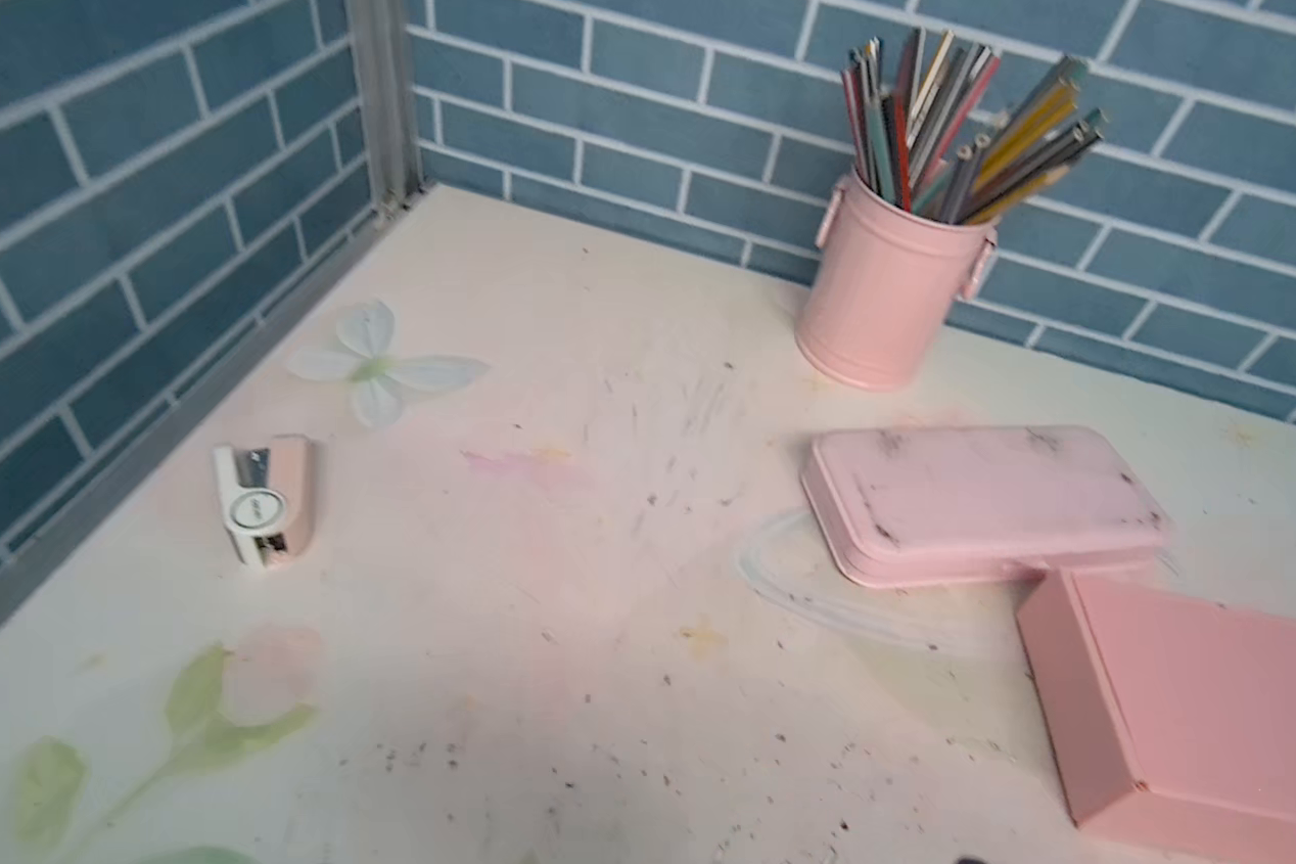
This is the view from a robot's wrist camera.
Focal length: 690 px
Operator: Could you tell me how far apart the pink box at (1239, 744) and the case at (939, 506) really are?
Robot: Roughly 0.153 metres.
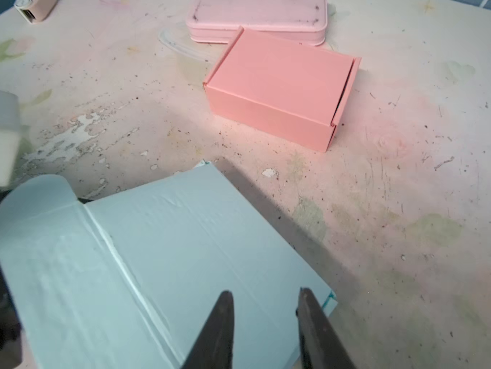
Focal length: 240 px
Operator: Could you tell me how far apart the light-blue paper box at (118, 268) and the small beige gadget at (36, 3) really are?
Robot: Roughly 0.504 metres.
